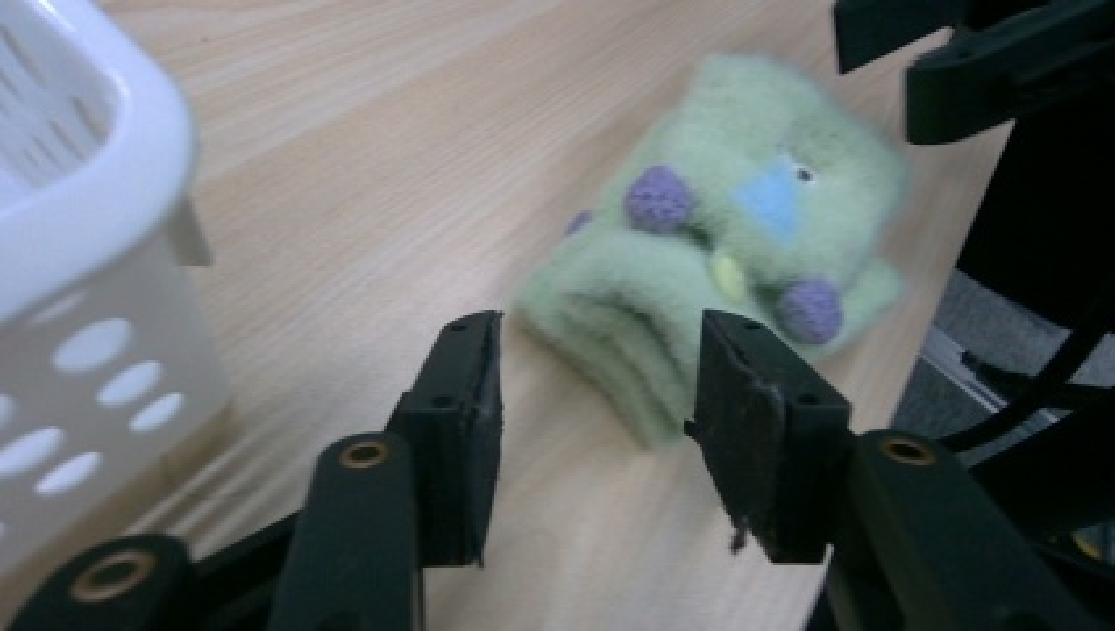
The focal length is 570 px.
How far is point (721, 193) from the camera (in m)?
0.138
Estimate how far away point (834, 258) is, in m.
0.142
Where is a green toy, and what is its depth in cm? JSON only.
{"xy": [753, 195], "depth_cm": 14.0}
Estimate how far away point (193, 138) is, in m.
0.061
